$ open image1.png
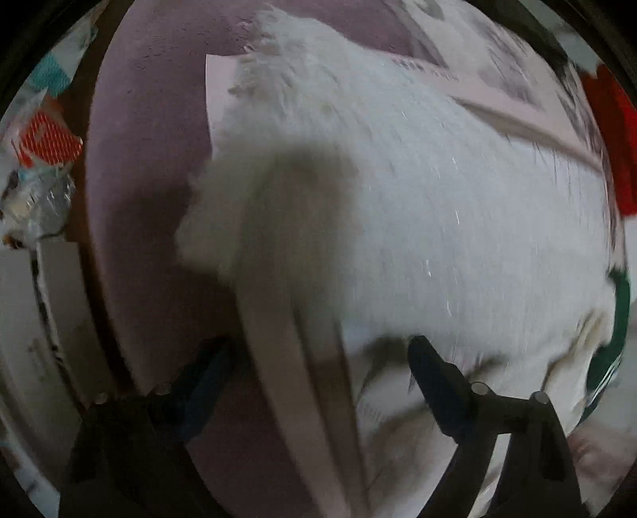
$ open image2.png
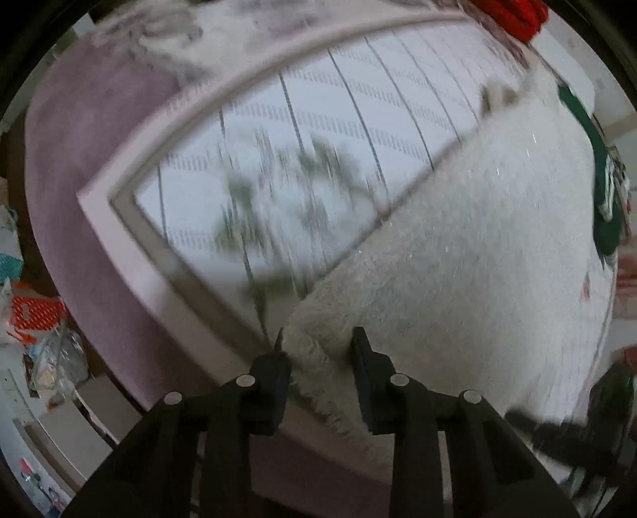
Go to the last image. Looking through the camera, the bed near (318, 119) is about 6.8 inches away.
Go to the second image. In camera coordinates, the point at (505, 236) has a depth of 7.4 inches.
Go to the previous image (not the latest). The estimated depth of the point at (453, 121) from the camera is 4.0 inches.
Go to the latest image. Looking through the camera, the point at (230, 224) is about 6.2 inches away.
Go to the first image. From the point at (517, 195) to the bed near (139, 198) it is 8.2 inches.
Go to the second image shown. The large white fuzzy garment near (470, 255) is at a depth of 6.9 inches.
